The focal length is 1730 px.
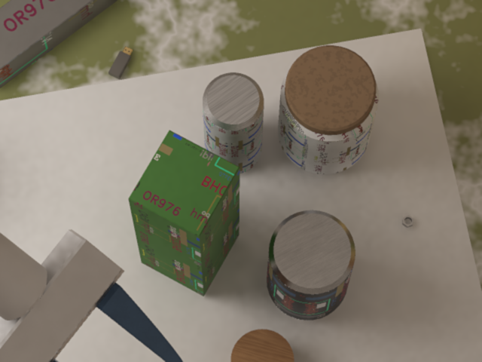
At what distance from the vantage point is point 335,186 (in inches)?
63.10

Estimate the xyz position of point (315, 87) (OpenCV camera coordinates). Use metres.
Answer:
(0.065, -0.081, 1.502)

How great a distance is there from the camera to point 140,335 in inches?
48.87

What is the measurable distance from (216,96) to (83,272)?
0.324 m

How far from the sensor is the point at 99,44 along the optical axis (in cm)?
164.4

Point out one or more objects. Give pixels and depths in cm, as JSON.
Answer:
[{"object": "jar", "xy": [327, 109], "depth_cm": 149.6}]

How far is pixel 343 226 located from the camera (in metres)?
1.478

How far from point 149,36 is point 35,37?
113 millimetres

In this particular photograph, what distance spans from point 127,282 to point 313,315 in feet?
0.569

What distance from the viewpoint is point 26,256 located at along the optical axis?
1.192 meters

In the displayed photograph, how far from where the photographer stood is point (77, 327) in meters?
1.222

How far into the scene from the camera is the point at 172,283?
62.00 inches

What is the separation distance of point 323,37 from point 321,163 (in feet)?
0.473

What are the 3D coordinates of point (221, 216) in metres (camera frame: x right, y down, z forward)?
(-0.016, 0.029, 1.427)

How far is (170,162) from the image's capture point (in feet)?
4.567

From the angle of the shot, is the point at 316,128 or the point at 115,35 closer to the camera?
the point at 316,128

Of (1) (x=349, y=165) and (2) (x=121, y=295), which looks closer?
(2) (x=121, y=295)

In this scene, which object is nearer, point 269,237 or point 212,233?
point 212,233
